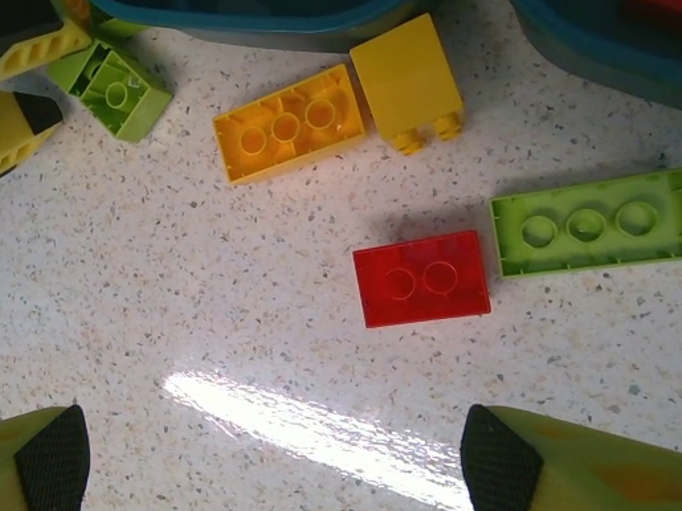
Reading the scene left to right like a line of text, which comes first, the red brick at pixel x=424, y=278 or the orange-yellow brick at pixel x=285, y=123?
The orange-yellow brick
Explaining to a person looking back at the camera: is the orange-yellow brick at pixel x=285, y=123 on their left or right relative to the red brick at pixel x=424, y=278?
Right
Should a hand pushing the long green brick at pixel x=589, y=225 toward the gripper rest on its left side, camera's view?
No
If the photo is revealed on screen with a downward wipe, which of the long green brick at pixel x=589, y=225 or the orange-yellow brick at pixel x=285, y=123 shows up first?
The orange-yellow brick
